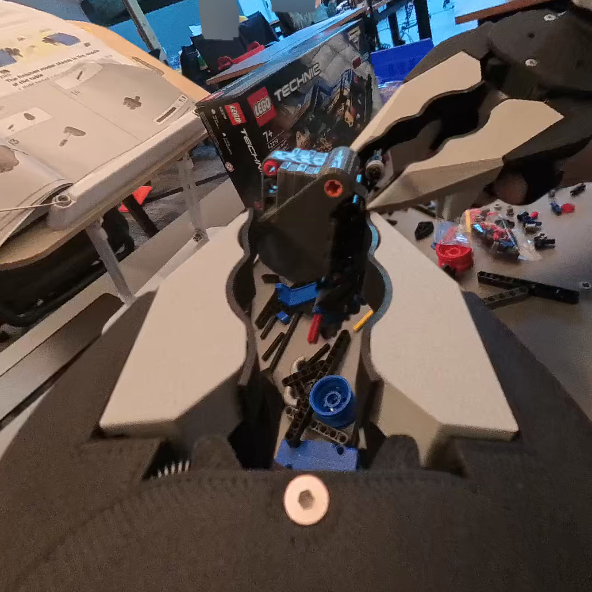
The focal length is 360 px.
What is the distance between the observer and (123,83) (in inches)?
15.18

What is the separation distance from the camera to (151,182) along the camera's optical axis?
371.2 centimetres

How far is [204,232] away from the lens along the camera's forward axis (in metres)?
0.517

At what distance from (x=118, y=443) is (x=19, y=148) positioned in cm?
35.5

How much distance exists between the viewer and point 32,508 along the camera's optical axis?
58 mm

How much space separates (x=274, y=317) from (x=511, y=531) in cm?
31.9

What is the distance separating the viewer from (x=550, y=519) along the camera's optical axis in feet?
0.176

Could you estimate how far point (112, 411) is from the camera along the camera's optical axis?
69 mm

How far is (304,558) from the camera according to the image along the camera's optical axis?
48 mm

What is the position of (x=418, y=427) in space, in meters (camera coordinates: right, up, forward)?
(0.022, -0.023, 0.067)

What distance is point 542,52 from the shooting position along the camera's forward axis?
0.166 m

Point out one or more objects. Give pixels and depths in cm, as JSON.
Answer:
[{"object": "open instruction booklet", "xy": [23, 126], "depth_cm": 32.0}, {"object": "blue wheel", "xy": [333, 400], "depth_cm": 26.6}, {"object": "grey lego assembly", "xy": [298, 195], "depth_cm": 11.8}, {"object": "lego box", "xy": [298, 122], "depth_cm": 37.1}]

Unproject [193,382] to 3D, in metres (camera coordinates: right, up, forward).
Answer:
(-0.020, -0.016, 0.073)

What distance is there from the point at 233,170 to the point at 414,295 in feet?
1.127

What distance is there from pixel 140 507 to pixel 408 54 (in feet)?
2.592
